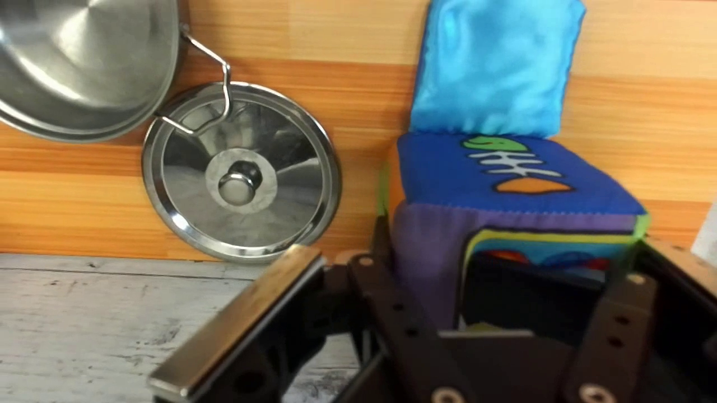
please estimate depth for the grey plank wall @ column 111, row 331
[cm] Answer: about 19.8 centimetres
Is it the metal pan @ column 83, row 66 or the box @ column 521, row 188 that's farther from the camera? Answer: the metal pan
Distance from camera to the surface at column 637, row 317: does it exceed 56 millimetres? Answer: yes
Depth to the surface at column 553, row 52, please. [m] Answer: about 0.179 metres
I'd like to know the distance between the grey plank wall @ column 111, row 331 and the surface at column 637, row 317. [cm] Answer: about 21.3 centimetres
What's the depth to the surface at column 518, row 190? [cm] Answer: about 12.5 centimetres
